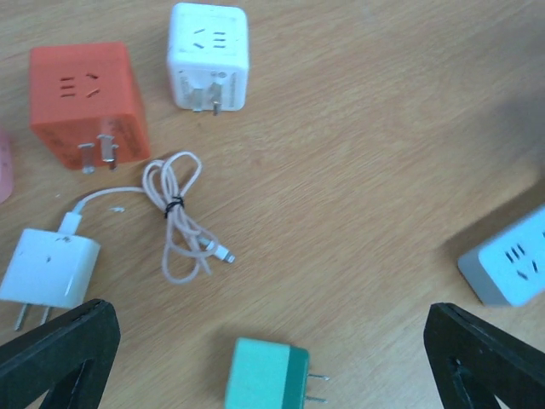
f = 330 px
the green plug @ [271, 386] or the worktop @ [366, 153] nearer camera	green plug
more remote of pixel [242, 301] and pixel [58, 280]	pixel [242, 301]
depth at pixel [47, 325] (cm)	8
pixel [402, 383] z-depth (cm)	22
foreground pick, pixel [95, 201] vs pixel [475, 151]	pixel [95, 201]
